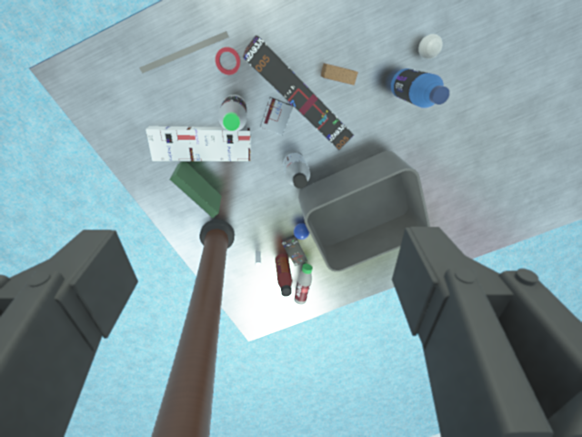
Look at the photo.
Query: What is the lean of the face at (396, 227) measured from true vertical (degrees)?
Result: 0
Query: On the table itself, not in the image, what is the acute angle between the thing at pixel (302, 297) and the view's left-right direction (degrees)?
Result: 81
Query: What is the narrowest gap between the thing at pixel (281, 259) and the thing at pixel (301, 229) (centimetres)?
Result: 7.8
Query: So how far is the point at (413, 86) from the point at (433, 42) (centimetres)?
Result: 10.3
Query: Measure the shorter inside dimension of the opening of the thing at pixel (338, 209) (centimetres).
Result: 19.6
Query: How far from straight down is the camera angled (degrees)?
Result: 32
